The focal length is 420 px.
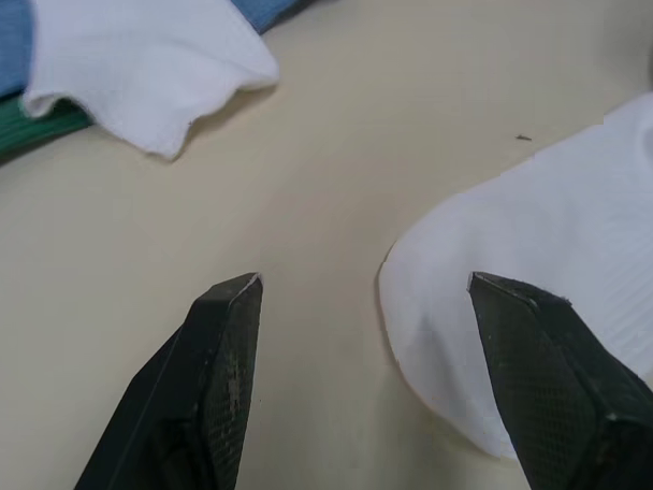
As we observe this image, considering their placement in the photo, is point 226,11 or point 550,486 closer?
point 550,486

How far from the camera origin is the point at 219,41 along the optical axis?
0.186 meters

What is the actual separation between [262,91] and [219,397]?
0.178 meters

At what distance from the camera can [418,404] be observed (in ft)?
0.432

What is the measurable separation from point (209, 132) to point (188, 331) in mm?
145

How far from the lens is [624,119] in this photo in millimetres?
215

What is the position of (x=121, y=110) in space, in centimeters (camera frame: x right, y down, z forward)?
(-8.2, -5.4, 16.8)

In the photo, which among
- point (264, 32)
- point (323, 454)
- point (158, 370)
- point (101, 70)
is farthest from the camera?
point (264, 32)

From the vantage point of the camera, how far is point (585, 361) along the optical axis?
6.2 cm

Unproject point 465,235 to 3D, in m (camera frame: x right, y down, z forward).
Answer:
(0.055, -0.004, 0.166)

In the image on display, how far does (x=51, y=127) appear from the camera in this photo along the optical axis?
16.3cm

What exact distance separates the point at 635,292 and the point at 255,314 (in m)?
0.145

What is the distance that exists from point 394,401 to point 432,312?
34 mm

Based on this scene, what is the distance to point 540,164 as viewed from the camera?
191 millimetres

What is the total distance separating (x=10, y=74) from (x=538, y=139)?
0.230 metres

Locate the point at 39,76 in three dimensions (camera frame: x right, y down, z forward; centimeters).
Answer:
(-10.9, -6.4, 15.9)

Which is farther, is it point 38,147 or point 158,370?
point 38,147

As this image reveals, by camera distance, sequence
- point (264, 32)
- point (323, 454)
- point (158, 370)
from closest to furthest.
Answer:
point (158, 370), point (323, 454), point (264, 32)

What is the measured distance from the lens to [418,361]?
139 millimetres

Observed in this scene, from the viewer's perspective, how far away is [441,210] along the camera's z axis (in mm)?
173

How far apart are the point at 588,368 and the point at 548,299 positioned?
0.67 inches

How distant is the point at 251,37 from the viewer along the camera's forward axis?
0.193 m

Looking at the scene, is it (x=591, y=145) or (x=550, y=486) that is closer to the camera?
(x=550, y=486)
